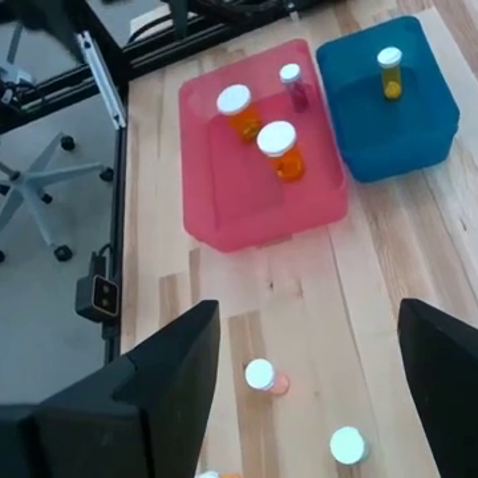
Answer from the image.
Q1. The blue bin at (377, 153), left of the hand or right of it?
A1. Right, I think.

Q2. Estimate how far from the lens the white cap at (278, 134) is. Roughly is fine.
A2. About 50cm.

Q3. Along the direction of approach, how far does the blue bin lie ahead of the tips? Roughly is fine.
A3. It's 37cm.

